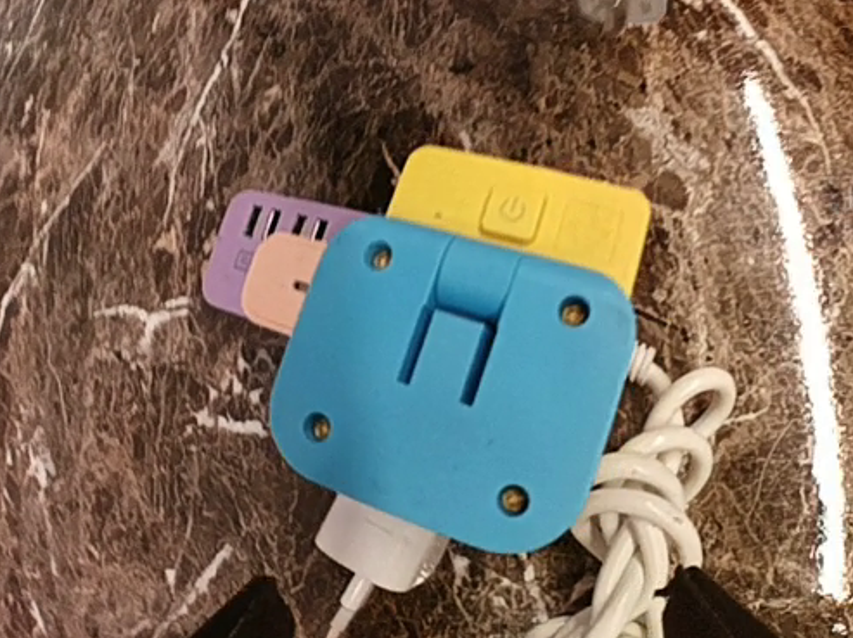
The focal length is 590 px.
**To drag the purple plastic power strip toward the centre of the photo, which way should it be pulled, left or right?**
Right.

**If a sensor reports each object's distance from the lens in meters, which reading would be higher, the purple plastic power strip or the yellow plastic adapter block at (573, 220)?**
The purple plastic power strip.

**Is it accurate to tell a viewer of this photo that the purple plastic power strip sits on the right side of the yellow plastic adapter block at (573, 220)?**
No.

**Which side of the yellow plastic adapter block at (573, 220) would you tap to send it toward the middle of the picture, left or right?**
Right.

